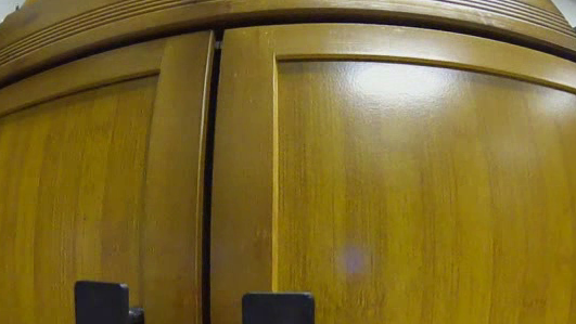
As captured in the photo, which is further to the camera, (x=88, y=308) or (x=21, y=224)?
(x=21, y=224)

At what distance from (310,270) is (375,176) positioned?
0.207 ft

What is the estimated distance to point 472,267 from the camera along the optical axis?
0.15m

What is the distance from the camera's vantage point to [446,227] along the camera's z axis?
0.16m

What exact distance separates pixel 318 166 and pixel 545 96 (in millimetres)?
161

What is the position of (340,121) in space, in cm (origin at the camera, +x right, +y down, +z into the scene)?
(2.7, -2.5, 18.4)

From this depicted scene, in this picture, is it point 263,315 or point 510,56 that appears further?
point 510,56

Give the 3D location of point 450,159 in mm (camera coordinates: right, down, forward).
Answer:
(86, -6, 173)

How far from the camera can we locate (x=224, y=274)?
0.16m

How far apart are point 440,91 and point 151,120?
6.57 inches

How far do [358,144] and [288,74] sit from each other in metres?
0.06

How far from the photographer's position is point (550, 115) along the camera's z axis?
0.18 meters

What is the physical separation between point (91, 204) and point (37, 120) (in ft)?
0.34

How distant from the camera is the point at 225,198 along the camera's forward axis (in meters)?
0.17

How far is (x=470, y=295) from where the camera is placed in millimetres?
149

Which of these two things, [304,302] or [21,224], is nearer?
[304,302]

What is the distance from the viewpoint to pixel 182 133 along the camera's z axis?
0.19m

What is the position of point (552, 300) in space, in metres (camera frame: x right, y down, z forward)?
(0.152, 0.073, 0.140)

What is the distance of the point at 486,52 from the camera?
0.627 feet

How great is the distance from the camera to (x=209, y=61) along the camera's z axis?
20.4cm

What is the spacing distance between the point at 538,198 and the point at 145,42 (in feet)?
0.88
